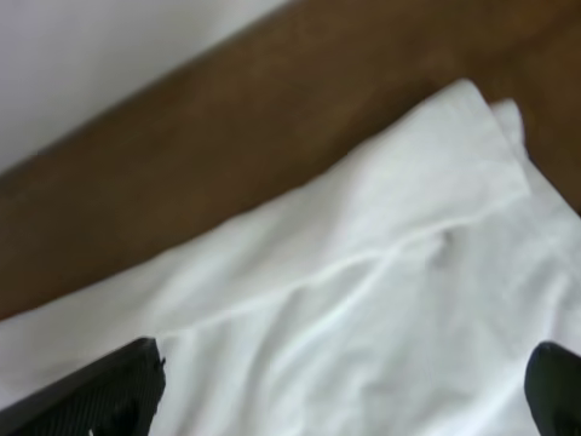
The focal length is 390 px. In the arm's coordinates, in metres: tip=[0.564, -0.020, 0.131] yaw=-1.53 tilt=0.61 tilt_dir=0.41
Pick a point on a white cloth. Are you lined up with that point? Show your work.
White cloth: at (349, 316)
Spot straight below the gripper: (402, 308)
Gap right in the picture ≈ -0.030 m
Gap up in the picture ≈ -0.006 m
Picture right, in the arm's axes = (cos(yaw), sin(yaw)) = (cos(-1.53), sin(-1.53)) = (0.041, -0.999)
Picture up, in the arm's axes = (-sin(yaw), cos(yaw)) = (0.999, 0.041)
Move = gap right × picture right + gap up × picture up = -0.030 × (0.041, -0.999) + (-0.006) × (0.999, 0.041) = (-0.007, 0.030) m
New position = tip + move = (0.564, -0.020) + (-0.007, 0.030) = (0.557, 0.010) m
Length of the move = √((-0.007)² + 0.030²) = 0.031 m
Lined up (within 0.02 m)? 0.031 ≥ 0.02, so no
